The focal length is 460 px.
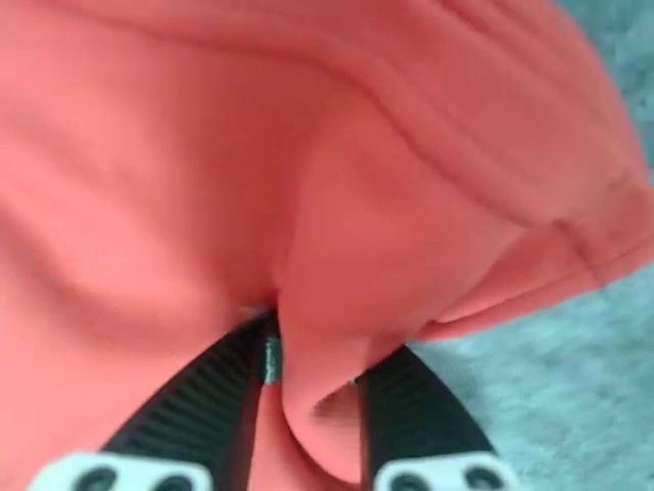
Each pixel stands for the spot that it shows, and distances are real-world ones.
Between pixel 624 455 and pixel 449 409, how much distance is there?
10.0cm

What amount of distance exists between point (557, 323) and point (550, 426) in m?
0.044

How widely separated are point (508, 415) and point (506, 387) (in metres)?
0.013

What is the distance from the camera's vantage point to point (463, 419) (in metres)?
0.088

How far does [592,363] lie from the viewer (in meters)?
0.127

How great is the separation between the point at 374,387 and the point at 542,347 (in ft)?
0.179

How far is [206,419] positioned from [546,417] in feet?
0.342

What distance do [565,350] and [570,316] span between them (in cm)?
1.4

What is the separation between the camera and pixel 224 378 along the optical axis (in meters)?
0.099

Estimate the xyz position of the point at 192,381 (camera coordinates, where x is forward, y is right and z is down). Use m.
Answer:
(0.097, -0.027, 0.029)

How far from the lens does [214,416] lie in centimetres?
8.9

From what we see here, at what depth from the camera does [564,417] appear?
0.139 meters

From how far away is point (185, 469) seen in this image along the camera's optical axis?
76 millimetres

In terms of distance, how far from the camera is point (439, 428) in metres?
0.086

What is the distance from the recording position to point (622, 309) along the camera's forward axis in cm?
11.6

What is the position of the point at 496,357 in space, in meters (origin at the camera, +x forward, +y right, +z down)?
(0.126, 0.047, 0.031)

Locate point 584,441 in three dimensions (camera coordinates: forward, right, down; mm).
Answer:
(145, 82, 62)

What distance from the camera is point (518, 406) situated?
0.137 meters
